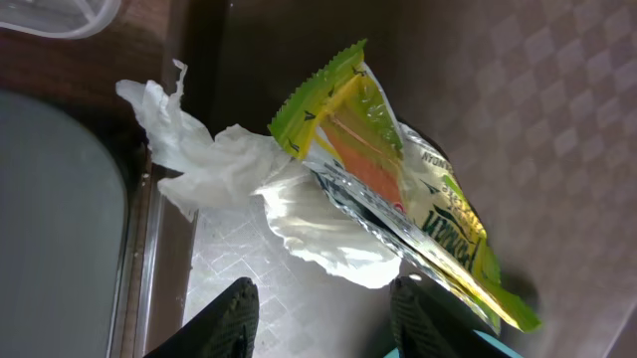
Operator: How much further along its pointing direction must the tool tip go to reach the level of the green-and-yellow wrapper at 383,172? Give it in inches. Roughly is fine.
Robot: 1 inch
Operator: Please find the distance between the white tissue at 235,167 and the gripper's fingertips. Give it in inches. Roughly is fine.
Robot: 2 inches
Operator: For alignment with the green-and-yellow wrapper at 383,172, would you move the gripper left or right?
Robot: Right
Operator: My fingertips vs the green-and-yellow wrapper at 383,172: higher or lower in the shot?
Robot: Lower
